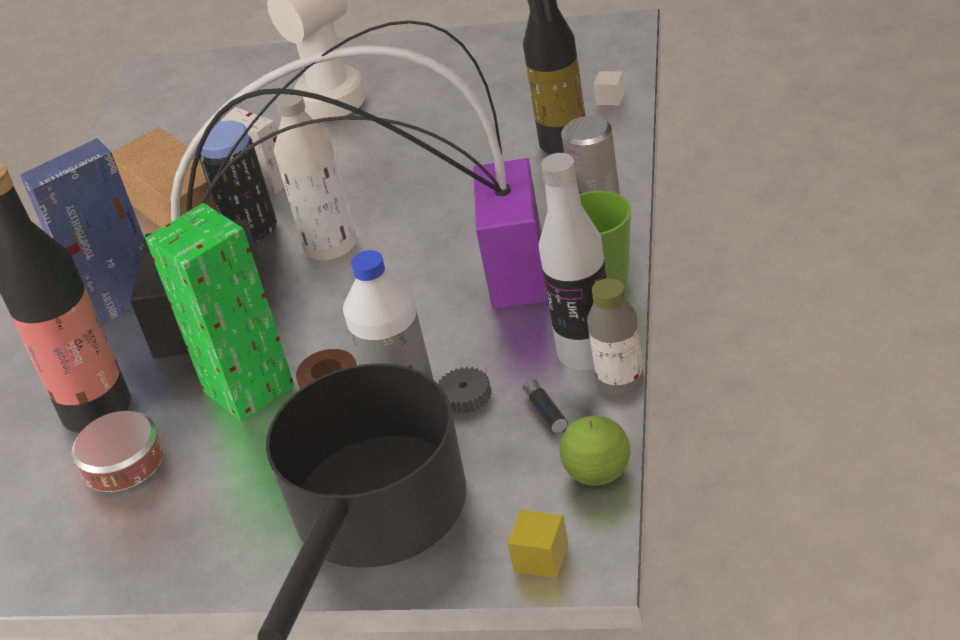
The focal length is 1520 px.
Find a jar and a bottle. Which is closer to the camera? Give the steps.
Jar: at (239, 181), depth ≈ 171.0 cm
Bottle: at (615, 340), depth ≈ 143.1 cm
Comparison: 143.1 < 171.0
Closer: bottle
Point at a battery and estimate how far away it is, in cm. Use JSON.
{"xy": [545, 406], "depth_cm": 145.8}
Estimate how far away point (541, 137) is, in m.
1.804
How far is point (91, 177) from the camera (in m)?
1.603
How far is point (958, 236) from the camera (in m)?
2.611
